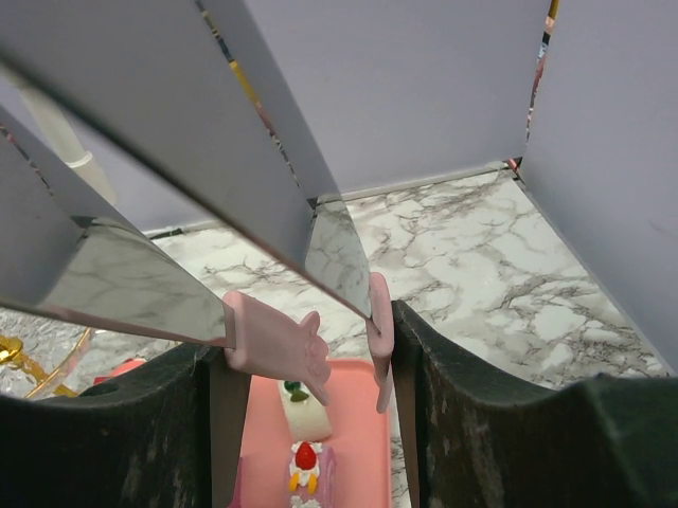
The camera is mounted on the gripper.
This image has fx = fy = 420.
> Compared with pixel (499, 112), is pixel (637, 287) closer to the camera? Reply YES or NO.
YES.
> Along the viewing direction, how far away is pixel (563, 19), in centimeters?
50.3 cm.
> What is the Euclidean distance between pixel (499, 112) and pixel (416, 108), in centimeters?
13.1 cm.
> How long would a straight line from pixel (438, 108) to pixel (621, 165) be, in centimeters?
24.3 cm.
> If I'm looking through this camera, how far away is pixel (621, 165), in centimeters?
45.7 cm.
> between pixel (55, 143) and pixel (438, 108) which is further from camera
Pixel (438, 108).
